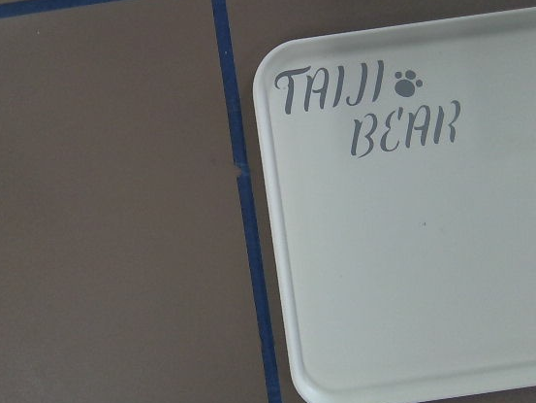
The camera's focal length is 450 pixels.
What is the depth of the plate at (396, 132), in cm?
32.8
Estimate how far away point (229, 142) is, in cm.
32.8
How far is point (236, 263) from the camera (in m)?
0.333
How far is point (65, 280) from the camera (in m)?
0.335
